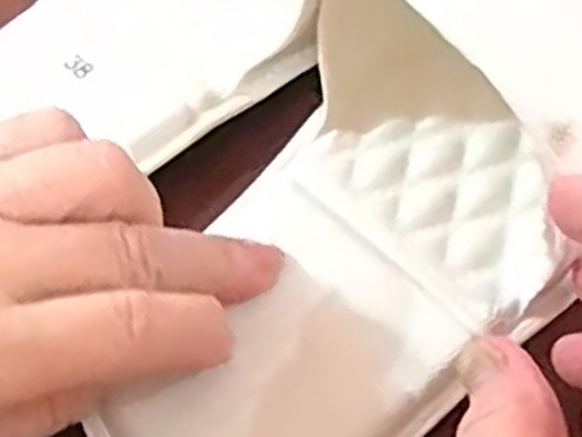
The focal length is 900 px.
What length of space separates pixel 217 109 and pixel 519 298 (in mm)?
105

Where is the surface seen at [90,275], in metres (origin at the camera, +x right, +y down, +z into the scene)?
(-0.044, 0.013, 0.200)

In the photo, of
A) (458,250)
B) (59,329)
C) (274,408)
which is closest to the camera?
(59,329)

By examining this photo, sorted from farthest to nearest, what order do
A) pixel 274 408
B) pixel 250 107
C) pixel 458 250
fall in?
pixel 250 107 → pixel 458 250 → pixel 274 408

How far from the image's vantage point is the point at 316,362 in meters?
0.236

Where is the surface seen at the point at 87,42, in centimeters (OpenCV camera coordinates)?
(-6.5, -5.7, 28.8)

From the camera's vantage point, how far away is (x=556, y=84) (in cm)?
22.8

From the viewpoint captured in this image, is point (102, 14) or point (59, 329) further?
point (102, 14)

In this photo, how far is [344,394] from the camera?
233 mm

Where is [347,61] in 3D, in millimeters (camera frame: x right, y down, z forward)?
(17, -47, 272)

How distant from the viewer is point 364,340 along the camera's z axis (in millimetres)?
240

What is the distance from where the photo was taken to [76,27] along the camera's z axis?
0.291 meters

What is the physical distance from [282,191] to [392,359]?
5.8 centimetres

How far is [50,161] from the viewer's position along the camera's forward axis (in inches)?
8.13

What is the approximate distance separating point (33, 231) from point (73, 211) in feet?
0.034

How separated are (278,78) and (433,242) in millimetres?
73

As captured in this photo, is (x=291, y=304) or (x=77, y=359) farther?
(x=291, y=304)

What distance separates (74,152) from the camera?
0.208m

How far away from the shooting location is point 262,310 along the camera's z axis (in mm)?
242

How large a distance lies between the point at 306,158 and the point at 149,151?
47mm

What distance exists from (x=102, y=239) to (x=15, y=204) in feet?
0.069

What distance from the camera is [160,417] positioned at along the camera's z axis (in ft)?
0.738

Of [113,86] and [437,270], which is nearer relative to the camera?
[437,270]
